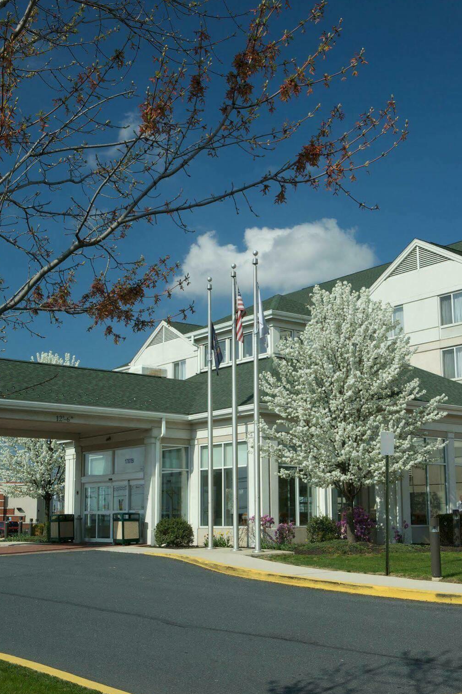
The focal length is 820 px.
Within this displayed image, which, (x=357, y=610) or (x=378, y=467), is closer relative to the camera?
(x=357, y=610)

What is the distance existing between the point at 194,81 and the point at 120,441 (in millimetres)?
24718

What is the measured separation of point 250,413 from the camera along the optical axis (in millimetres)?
25525

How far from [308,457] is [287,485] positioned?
8.24 feet

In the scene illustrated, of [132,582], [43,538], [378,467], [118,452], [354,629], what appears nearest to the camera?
[354,629]

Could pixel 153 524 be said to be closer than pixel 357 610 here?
No

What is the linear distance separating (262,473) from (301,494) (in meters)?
1.83

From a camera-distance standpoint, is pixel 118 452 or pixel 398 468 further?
pixel 118 452

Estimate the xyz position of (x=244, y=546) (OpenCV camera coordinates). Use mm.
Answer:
(401, 6132, 25019)

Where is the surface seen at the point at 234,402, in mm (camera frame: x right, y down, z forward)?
(115, 1629, 24081)

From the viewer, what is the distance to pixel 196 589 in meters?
15.1

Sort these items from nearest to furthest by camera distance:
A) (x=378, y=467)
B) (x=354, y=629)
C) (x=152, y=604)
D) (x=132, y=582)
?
(x=354, y=629) < (x=152, y=604) < (x=132, y=582) < (x=378, y=467)

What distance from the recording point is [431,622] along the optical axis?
1130cm

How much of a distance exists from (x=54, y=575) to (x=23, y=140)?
13795 mm

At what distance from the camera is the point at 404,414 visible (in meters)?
24.9

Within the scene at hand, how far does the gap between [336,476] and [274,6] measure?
19.3 m

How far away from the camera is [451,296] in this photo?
41.0 m

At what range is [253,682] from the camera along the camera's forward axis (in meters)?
8.00

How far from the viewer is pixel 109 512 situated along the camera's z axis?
29801mm

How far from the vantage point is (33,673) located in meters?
8.07

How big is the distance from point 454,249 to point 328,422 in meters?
21.2

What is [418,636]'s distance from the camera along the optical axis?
10270 millimetres

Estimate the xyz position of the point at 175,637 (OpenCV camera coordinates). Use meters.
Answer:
(-0.70, 3.69, 10.32)
